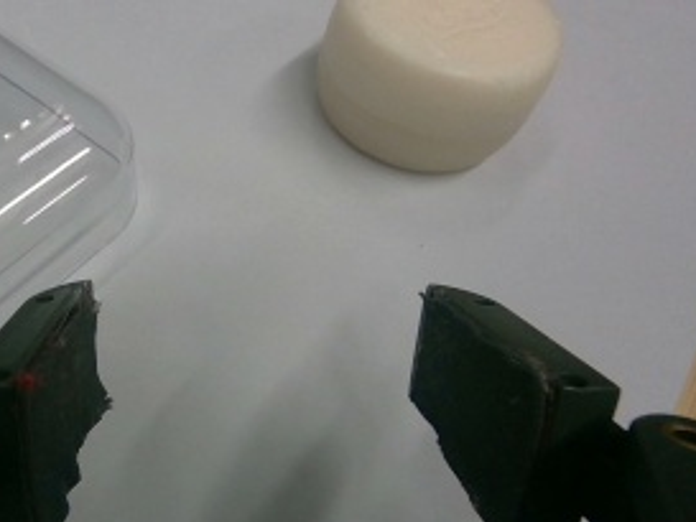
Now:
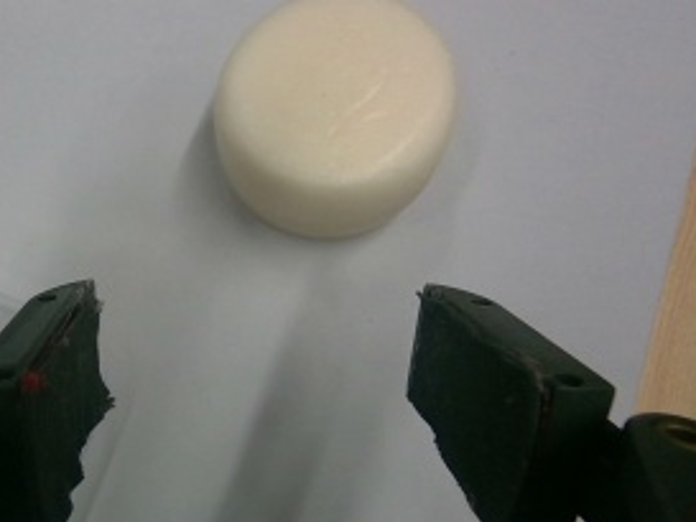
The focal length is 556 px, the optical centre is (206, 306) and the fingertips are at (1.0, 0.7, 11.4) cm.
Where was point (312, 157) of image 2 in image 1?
[424, 43]
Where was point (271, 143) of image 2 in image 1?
[388, 21]
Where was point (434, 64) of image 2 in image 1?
[550, 22]
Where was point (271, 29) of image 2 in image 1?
out of view
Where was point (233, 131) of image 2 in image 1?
[353, 5]
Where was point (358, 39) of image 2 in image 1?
out of view
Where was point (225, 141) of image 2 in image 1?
[338, 24]
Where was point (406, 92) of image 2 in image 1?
[523, 30]
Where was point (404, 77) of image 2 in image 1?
[522, 20]
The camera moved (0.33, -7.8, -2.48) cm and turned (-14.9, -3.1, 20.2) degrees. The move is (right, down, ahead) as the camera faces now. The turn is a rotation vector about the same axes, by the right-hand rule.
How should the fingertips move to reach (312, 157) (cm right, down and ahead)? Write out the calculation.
Same point in image 1: (424, 43)
Lens distortion: small
Corrected for the turn = (424, 43) rotated by (14.9, 3.1, -20.2) degrees = (350, -256)
Disparity in y = -256 − 157 = -413 px
Pixels from centre = -256 − 306 = -562 px
Depth = (focal length × move down − pixels from centre × move ahead) ÷ disparity = (556 × (-7.8) − (-562) × (-2.48)) ÷ (-413) = (-4336.8 − 1393.76) ÷ (-413) = -5730.56 ÷ (-413) = 13.9 cm
Right of the camera = (x − centre x) × depth ÷ focal length = (312 − 206) × 13.9 ÷ 556 = 2.7 cm
Down from the camera = (y − centre y) × depth ÷ focal length = (157 − 306) × 13.9 ÷ 556 = -3.7 cm
Offset = (right, down, depth) − fingertips = (2.7, -3.7, 13.9) − (1.0, 0.7, 11.4) = (1.7, -4.4, 2.5) cm
Between the fingers? no
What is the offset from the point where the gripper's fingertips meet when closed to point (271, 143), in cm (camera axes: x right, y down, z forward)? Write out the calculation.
Same point in image 1: (388, 21)
Lens distortion: small
Corrected for the turn = (388, 21) rotated by (14.9, 3.1, -20.2) degrees = (299, -268)
Disparity in y = -268 − 143 = -411 px
Pixels from centre = -268 − 306 = -574 px
Depth = (focal length × move down − pixels from centre × move ahead) ÷ disparity = (556 × (-7.8) − (-574) × (-2.48)) ÷ (-411) = (-4336.8 − 1423.52) ÷ (-411) = -5760.32 ÷ (-411) = 14.0 cm
Right of the camera = (x − centre x) × depth ÷ focal length = (271 − 206) × 14.0 ÷ 556 = 1.6 cm
Down from the camera = (y − centre y) × depth ÷ focal length = (143 − 306) × 14.0 ÷ 556 = -4.1 cm
Offset = (right, down, depth) − fingertips = (1.6, -4.1, 14.0) − (1.0, 0.7, 11.4) = (0.6, -4.8, 2.6) cm
Between the fingers? no
